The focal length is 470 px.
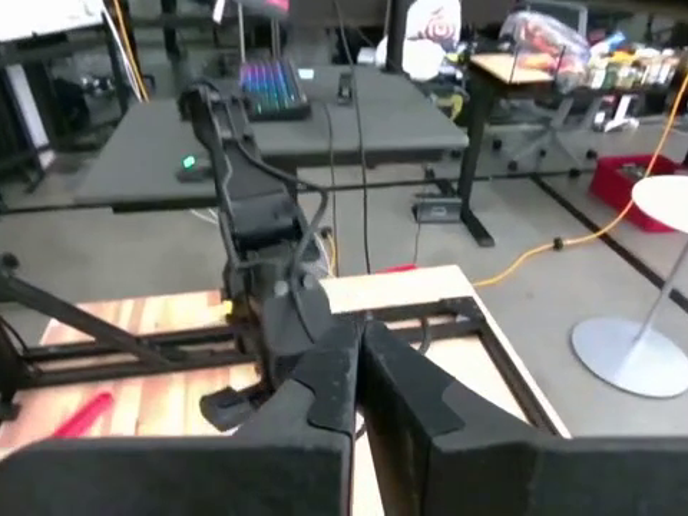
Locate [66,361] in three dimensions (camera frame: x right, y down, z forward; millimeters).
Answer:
(-437, 164, 698)

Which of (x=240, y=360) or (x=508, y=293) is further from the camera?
(x=508, y=293)

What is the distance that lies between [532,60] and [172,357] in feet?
6.23

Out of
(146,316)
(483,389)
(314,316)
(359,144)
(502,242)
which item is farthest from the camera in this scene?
(502,242)

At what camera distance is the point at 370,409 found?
88mm

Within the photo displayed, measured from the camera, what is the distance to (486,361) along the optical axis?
73.0cm

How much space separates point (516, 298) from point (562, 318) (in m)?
0.20

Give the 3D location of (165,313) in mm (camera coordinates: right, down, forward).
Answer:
(-318, 98, 804)

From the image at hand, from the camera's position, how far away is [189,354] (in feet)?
2.30

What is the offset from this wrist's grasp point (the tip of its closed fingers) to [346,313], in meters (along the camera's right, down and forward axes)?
(-0.001, 0.077, 0.695)

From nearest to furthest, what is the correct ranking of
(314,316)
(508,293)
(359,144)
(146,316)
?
(314,316), (146,316), (359,144), (508,293)

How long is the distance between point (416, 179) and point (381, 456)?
3.05 metres

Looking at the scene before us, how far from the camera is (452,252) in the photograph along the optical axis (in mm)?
2387

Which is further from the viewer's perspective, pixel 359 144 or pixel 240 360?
pixel 359 144

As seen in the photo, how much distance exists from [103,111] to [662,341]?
3524 millimetres

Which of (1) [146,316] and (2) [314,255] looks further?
(1) [146,316]

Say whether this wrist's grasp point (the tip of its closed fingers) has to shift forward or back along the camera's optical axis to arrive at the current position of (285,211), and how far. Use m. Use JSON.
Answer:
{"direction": "forward", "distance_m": 0.326}

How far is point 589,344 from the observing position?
1.84 meters

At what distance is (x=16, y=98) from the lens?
8.436 feet

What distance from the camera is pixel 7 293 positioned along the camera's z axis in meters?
0.56

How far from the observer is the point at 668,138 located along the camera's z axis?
3437mm

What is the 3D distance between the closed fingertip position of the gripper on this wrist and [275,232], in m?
0.33

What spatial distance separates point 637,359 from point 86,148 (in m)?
3.55

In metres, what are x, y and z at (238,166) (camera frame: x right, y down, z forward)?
(-0.106, -0.091, 0.456)

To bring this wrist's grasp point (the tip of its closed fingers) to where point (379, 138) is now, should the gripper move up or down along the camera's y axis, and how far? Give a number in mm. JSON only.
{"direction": "up", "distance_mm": 257}

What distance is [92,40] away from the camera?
267.1cm

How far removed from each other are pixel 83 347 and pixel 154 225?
1951 millimetres
